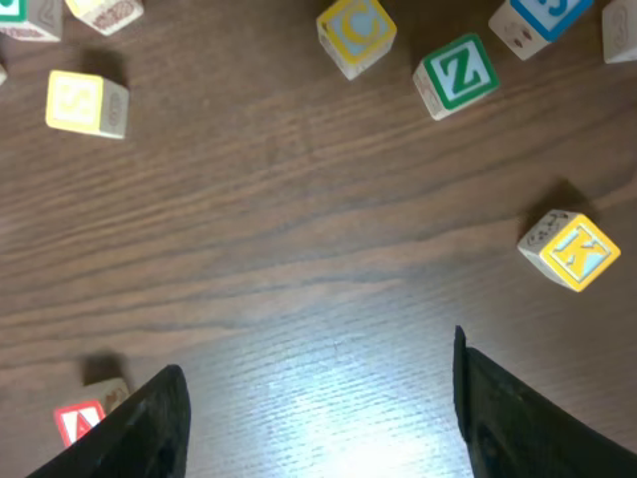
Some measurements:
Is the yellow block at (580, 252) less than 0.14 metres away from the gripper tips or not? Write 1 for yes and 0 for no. 0
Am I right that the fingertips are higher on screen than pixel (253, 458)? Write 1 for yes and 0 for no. 1
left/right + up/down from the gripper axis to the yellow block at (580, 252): 0.138 metres to the right, 0.027 metres down
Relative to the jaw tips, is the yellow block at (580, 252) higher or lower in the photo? higher
